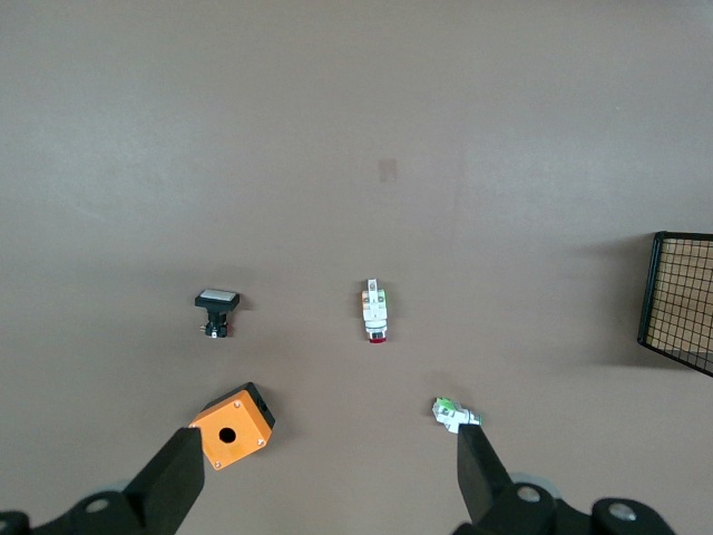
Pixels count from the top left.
**Question:** Estimate the camera's range to the orange box at (236, 430). Measure in cm.
**Answer:** 54.5 centimeters

**Question:** What's the straight distance from the orange box at (236, 430) over to pixel (633, 154) in cm?
**Answer:** 62.4 centimeters

**Question:** Of the two, pixel (292, 387) and pixel (475, 459), which one is farther back?
**Answer:** Pixel (292, 387)

**Question:** the depth at pixel (126, 311) in cm?
**Answer:** 59.1 centimeters

**Question:** I'd like the distance from the camera to pixel (626, 253). Measure in cm.
**Answer:** 57.6 centimeters

